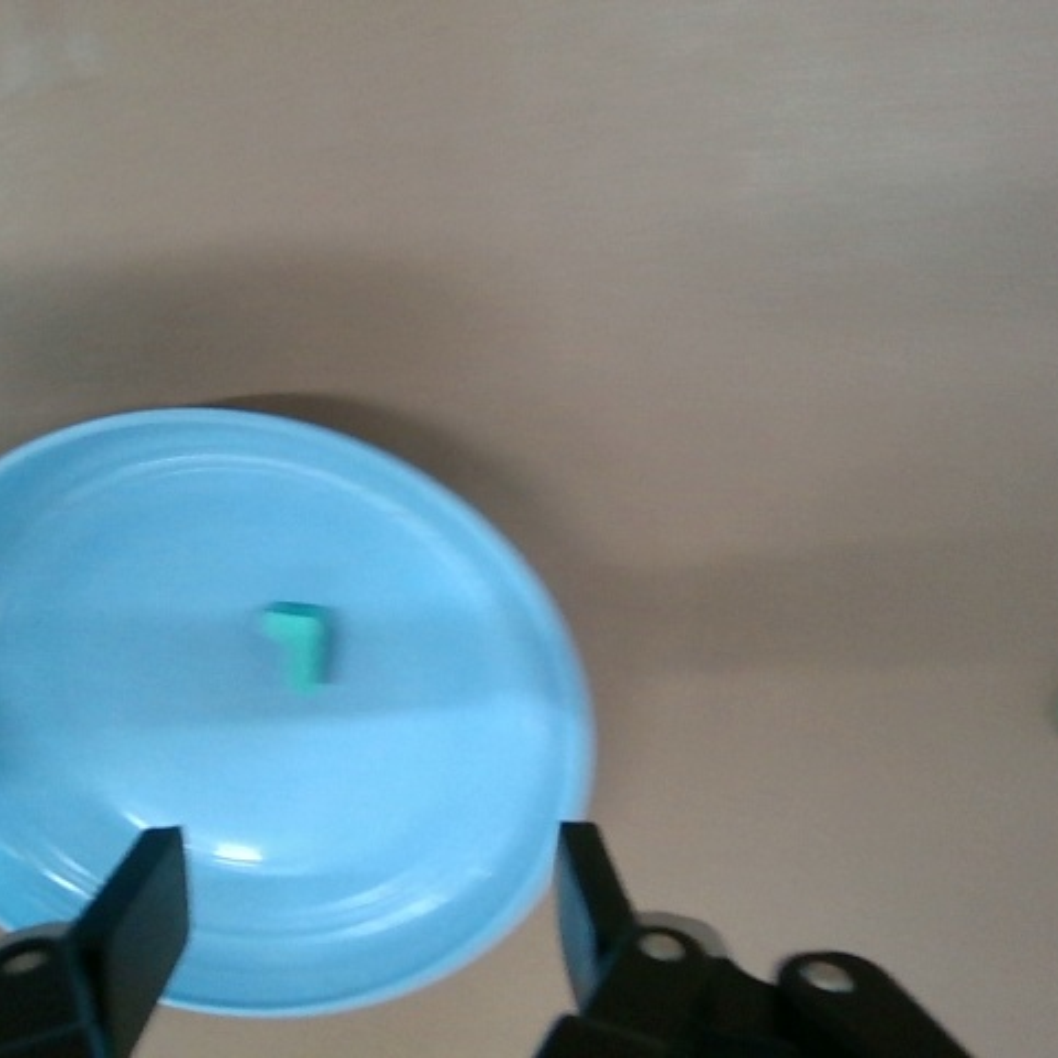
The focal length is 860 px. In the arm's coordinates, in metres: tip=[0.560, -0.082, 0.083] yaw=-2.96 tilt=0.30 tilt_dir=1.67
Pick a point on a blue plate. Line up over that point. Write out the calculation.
Blue plate: pixel (84, 684)
Where the gripper would land: (398, 642)
Gap right in the picture ≈ -0.093 m
Gap up in the picture ≈ -0.013 m
Picture right, in the arm's axes = (cos(yaw), sin(yaw)) = (cos(-2.96), sin(-2.96)) = (-0.984, -0.181)
Picture up, in the arm's axes = (-sin(yaw), cos(yaw)) = (0.181, -0.984)
Move = gap right × picture right + gap up × picture up = -0.093 × (-0.984, -0.181) + (-0.013) × (0.181, -0.984) = (0.089, 0.030) m
Goal = tip + move = (0.560, -0.082) + (0.089, 0.030) = (0.649, -0.052) m
Length of the move = √(0.089² + 0.030²) = 0.094 m
Already lined up (within 0.02 m)? 0.094 ≥ 0.02, so no
